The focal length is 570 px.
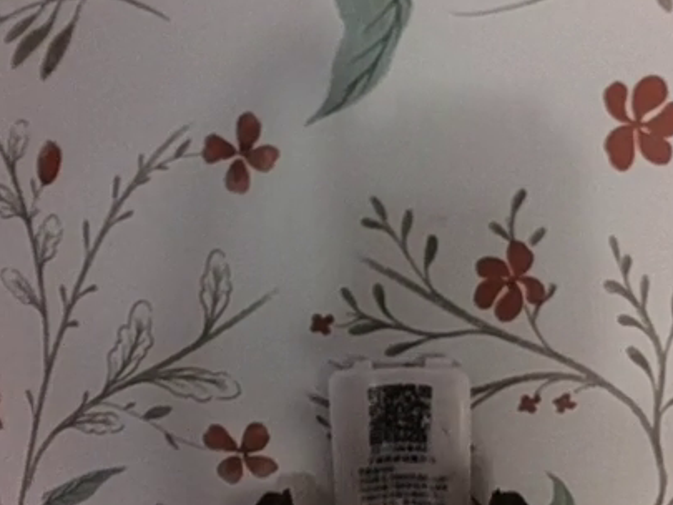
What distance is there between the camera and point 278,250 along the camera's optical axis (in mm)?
95

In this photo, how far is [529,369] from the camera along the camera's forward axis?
0.093 m

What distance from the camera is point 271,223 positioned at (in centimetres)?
9.4

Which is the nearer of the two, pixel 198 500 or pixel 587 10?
pixel 587 10

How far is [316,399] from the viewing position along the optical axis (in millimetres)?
98

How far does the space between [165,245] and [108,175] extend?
17 mm

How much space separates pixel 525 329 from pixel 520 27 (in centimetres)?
5.1

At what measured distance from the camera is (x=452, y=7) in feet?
0.280

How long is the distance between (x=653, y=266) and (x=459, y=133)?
0.136 feet

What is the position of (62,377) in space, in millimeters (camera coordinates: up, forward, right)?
(-25, 104, -56)

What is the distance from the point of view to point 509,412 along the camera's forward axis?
9.5cm

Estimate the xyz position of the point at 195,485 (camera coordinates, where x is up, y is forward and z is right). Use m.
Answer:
(-0.046, 0.104, -0.029)

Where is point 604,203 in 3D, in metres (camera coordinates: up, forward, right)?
(0.008, 0.087, 0.045)

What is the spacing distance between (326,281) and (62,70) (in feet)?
0.207

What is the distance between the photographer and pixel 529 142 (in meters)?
0.087

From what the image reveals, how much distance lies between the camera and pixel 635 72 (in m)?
0.083

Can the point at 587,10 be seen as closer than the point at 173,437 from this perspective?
Yes

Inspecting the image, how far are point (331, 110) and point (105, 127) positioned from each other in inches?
1.63

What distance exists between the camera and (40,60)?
0.095 metres

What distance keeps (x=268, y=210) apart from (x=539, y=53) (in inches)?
2.04
